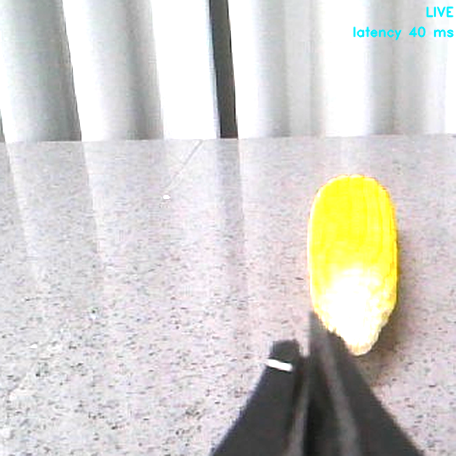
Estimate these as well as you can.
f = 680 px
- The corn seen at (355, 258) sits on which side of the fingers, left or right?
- Right.
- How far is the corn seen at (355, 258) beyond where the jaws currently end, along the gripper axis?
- 0.20 m.
